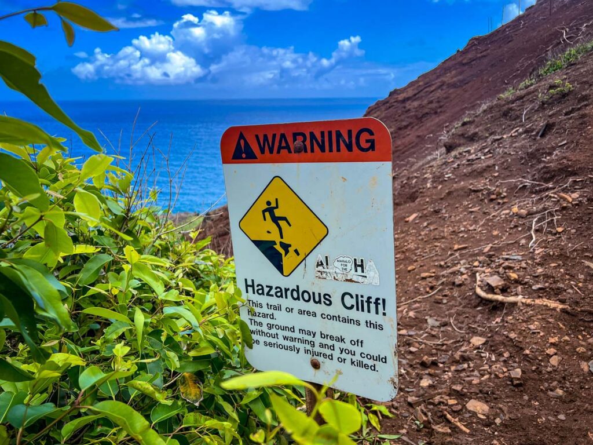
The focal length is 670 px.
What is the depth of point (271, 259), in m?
1.355
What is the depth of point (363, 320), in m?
1.269
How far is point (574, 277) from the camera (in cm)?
195.3
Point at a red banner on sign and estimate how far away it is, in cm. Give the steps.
Position in the image: (308, 142)
Opposite edges: (220, 145), (390, 140)
Apparent span = sqrt((390 - 220)^2 + (145 - 140)^2) = 170 px
Real span ≈ 31.9 cm
Depth = focal length * real span / apparent span = 670 * 31.9 / 170 = 125.7 cm
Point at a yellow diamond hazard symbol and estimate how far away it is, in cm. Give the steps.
Position in the image: (282, 226)
Opposite edges: (265, 188), (299, 263)
Apparent span = sqrt((299 - 265)^2 + (263 - 188)^2) = 82 px
Real span ≈ 16.2 cm
Depth = focal length * real span / apparent span = 670 * 16.2 / 82 = 132.4 cm
